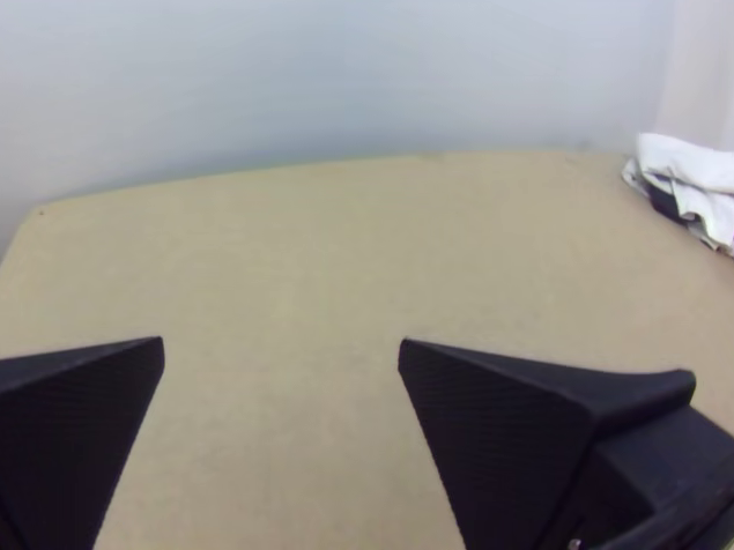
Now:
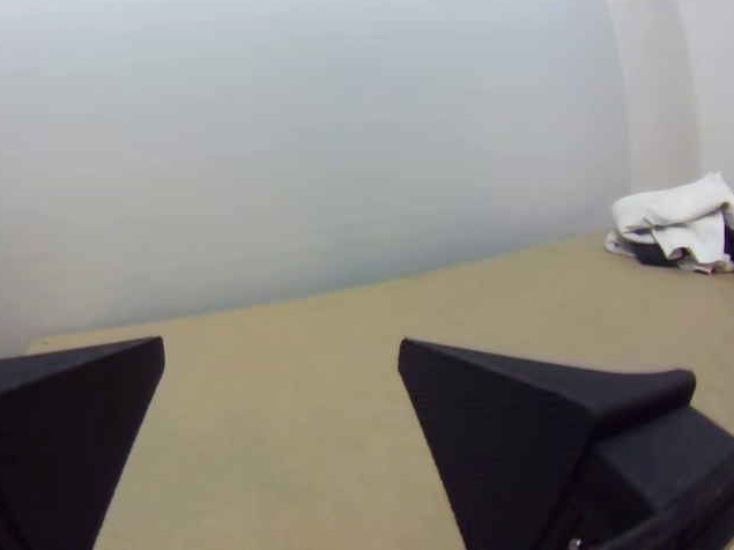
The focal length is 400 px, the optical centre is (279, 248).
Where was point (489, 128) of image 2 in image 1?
[529, 22]
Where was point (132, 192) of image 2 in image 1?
[132, 51]
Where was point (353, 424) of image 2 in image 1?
[353, 341]
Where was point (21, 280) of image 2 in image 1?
[14, 150]
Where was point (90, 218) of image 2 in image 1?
[86, 81]
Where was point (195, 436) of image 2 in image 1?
[200, 340]
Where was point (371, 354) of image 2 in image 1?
[378, 256]
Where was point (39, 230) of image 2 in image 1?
[31, 97]
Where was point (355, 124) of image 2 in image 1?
out of view
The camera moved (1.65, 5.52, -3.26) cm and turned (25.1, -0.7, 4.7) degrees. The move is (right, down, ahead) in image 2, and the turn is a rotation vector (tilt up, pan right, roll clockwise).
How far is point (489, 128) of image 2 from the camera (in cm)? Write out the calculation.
In image 1: (529, 22)
Lens distortion: too large to triangulate
Estimated depth: about 66.7 cm
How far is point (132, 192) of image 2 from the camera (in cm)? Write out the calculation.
In image 1: (132, 51)
Lens distortion: too large to triangulate
Estimated depth: about 54.0 cm
